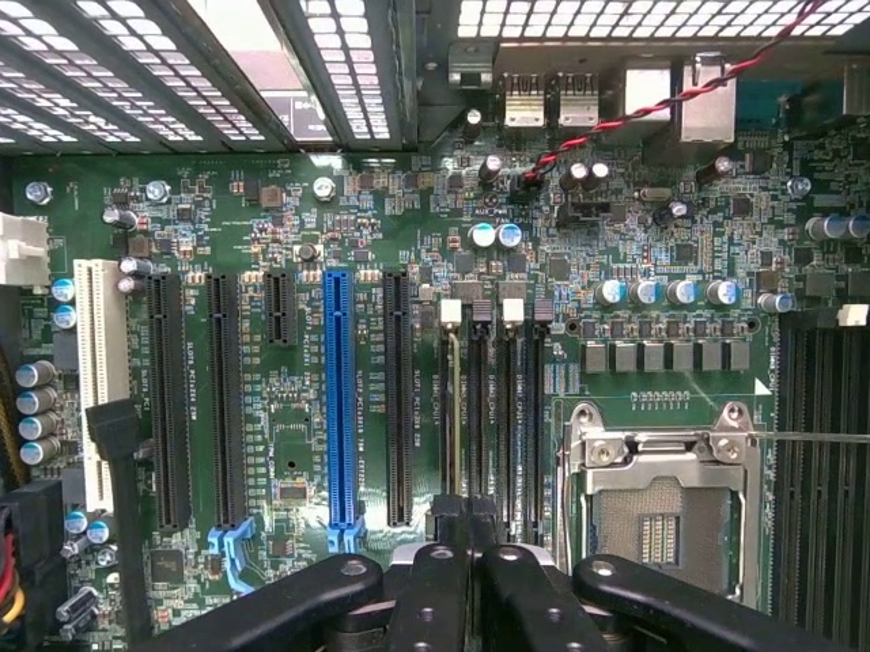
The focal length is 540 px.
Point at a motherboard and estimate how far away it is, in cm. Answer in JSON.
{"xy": [345, 338], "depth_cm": 18.5}
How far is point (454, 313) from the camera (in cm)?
17.3
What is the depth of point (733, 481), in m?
0.19
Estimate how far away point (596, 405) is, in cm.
19.5
